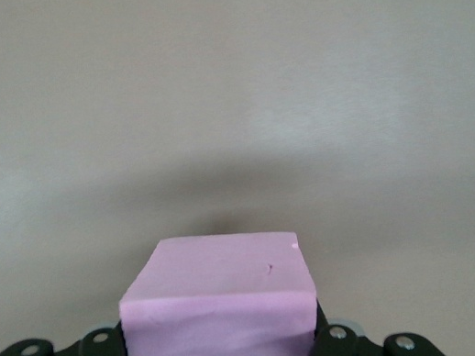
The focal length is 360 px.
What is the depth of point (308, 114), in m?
0.292
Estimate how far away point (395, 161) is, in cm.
29.0
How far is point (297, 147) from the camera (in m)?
0.294
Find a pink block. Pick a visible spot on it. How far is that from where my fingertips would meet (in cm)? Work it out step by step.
Where the fingertips would meet: pixel (229, 295), depth ≈ 16.4 cm
Pink block: pixel (218, 309), depth ≈ 12.2 cm
Forward = object depth − fingertip depth = 12.2 − 16.4 = -4.2 cm
Right of the fingertips ≈ -0.1 cm
Down from the fingertips ≈ -1.0 cm
Straight-line distance = √(forward² + right² + down²) = √((-4.2)² + (-0.1)² + (-1.0)²) = 4.3 cm
